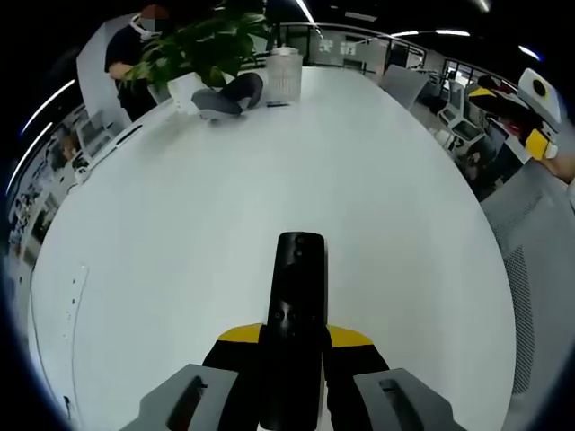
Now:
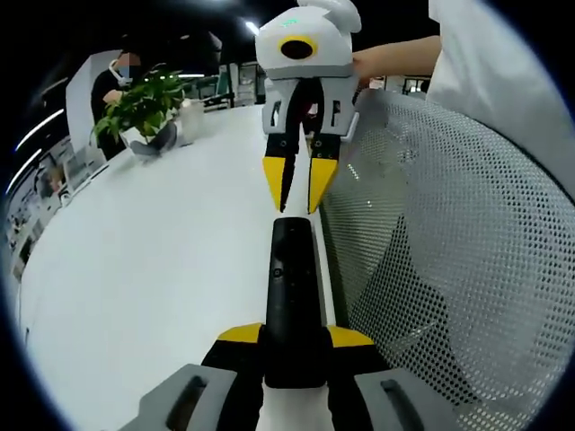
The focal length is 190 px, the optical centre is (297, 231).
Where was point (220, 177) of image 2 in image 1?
[406, 188]
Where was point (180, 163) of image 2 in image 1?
[303, 137]
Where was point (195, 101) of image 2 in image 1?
[294, 51]
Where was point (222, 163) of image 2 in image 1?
[384, 159]
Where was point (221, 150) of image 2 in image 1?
[356, 129]
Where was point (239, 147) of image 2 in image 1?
[378, 132]
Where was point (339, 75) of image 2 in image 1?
out of view
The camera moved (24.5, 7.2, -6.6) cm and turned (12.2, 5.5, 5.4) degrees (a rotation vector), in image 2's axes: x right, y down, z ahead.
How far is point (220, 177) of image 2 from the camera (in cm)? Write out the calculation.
Same point in image 1: (406, 188)
Lens distortion: too large to triangulate
Depth: about 29.5 cm
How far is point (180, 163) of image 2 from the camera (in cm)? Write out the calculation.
Same point in image 1: (303, 137)
Lens distortion: too large to triangulate
Depth: about 36.3 cm
